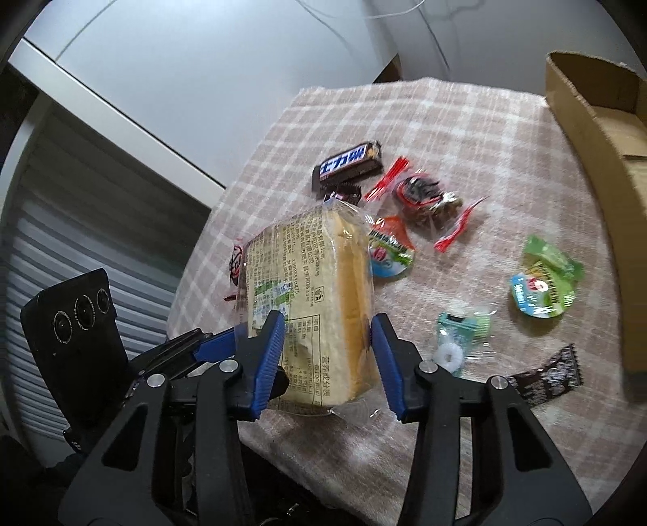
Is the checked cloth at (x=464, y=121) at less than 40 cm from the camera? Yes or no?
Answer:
Yes.
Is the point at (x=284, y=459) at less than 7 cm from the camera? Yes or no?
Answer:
No.
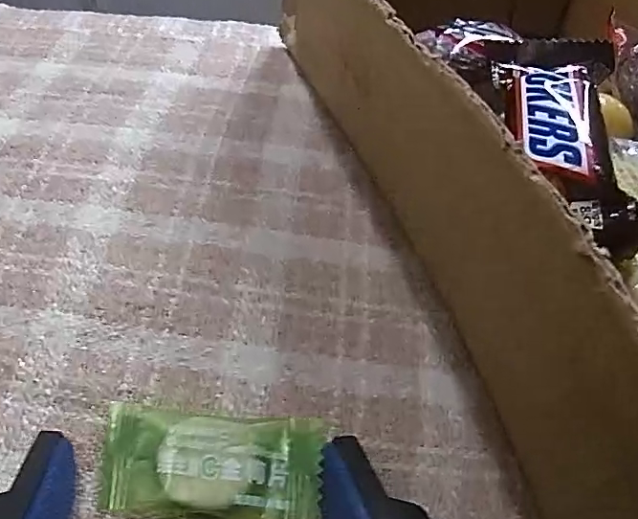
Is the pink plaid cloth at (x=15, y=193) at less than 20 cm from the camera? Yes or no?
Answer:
Yes.
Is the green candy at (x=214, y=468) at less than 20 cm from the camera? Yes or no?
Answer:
Yes.
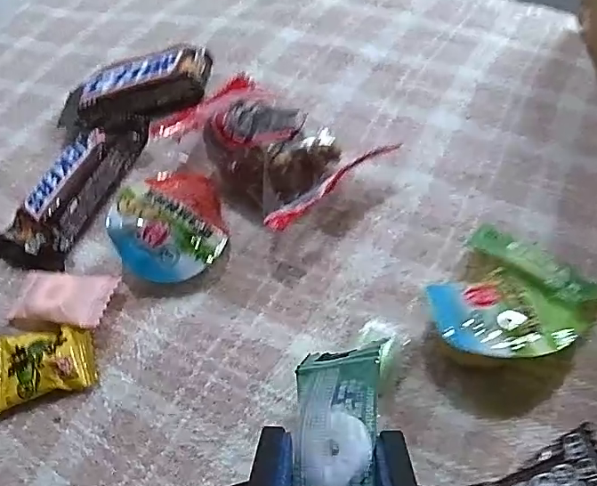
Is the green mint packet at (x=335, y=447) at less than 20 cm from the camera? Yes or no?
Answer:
Yes.
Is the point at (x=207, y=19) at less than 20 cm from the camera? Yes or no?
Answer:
No.
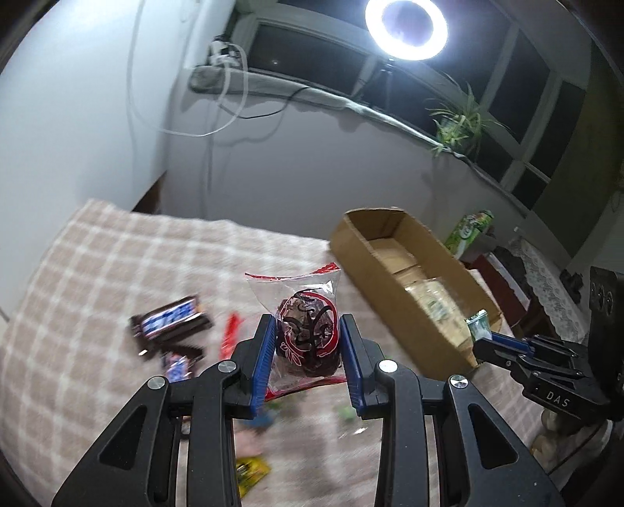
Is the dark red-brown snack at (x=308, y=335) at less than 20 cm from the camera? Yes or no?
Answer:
Yes.
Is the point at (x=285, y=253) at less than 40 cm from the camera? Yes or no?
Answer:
Yes.
